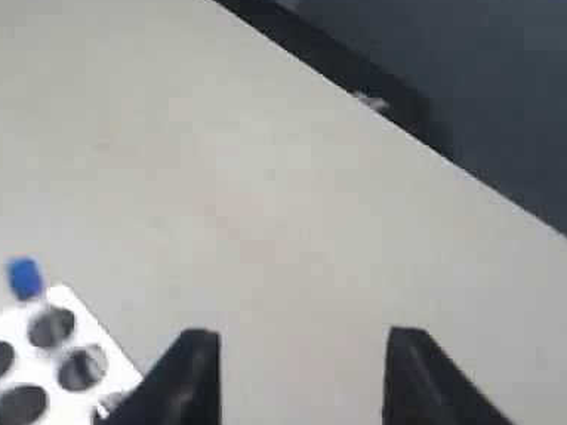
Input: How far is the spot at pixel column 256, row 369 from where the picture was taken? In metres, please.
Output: 0.403 metres
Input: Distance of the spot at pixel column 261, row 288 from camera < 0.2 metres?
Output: no
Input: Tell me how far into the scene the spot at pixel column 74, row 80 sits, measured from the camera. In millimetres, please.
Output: 594 millimetres
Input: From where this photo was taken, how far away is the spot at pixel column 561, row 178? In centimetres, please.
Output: 83.0 centimetres
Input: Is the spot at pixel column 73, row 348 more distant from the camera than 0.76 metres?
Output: no
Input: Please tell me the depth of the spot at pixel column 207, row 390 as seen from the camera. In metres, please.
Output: 0.102 metres
